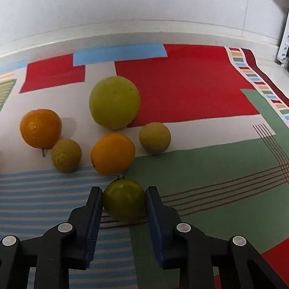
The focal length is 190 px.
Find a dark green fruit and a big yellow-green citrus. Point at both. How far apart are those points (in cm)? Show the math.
Dark green fruit: pixel (123, 198), depth: about 10.7 cm
Big yellow-green citrus: pixel (115, 101), depth: about 16.0 cm
Difference across the image: about 6.8 cm
Depth difference = 16.0 - 10.7 = 5.3 cm
Distance = sqrt(difference across the image^2 + depth difference^2) = sqrt(6.8^2 + 5.3^2) = 8.6 cm
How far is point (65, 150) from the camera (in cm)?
14.4
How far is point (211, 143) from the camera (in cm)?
17.0
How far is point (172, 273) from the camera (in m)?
0.098
